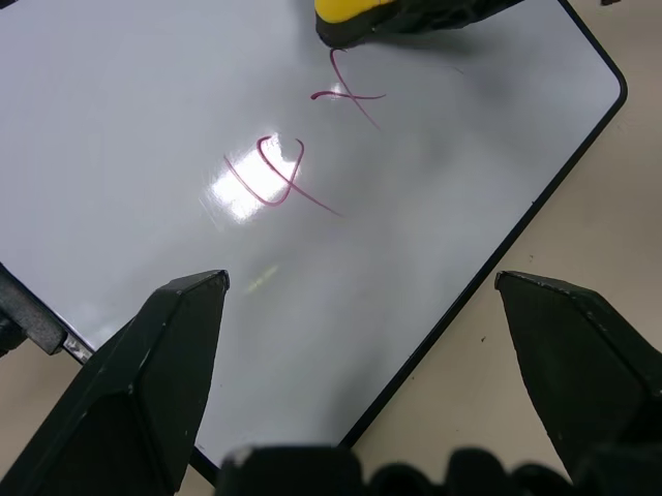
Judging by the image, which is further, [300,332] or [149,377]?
[300,332]

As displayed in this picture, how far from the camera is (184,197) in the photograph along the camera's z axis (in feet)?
0.488

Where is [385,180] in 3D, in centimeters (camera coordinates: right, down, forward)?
(2.4, -3.0, 17.4)

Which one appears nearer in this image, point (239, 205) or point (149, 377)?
point (149, 377)

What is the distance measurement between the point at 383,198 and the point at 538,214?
0.087 meters

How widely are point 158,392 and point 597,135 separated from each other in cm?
23.7

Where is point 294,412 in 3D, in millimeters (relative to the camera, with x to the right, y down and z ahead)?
(-13, 59, 148)

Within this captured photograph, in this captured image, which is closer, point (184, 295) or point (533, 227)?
point (184, 295)

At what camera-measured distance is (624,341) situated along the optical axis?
6.6cm

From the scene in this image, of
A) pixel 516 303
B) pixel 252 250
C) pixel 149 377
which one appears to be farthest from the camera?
pixel 252 250

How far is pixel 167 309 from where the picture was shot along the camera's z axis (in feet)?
0.236

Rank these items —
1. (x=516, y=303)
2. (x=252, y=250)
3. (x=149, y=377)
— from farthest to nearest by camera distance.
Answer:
(x=252, y=250), (x=516, y=303), (x=149, y=377)

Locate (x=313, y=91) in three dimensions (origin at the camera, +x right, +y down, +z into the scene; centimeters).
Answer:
(-0.7, -6.6, 16.9)

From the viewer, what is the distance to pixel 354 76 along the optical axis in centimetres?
17.5

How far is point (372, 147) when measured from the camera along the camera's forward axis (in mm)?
174

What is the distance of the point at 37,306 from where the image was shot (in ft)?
0.401

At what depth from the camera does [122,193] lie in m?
0.141

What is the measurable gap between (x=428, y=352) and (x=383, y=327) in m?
0.029

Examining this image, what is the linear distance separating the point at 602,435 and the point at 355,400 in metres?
0.100

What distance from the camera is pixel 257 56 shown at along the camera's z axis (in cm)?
16.4

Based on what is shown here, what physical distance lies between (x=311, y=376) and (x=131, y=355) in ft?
0.323

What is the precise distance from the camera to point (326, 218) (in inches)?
6.48

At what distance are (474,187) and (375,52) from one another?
0.244 ft
